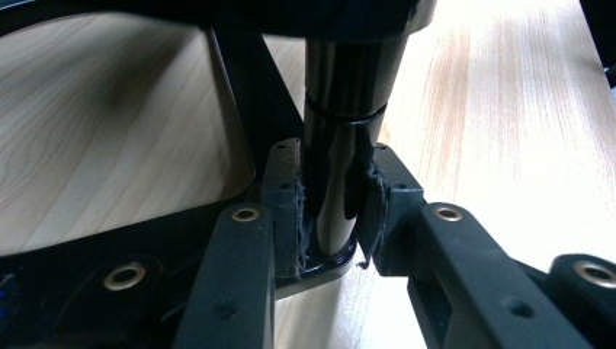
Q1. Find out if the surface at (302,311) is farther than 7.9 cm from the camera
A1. yes

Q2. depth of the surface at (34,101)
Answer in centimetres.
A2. about 16.6 cm

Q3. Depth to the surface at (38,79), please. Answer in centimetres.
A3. about 17.7 cm

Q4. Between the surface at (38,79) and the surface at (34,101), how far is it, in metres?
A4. about 0.019 m

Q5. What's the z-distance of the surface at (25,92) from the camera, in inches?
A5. about 6.7 in

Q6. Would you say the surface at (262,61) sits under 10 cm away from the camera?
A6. no

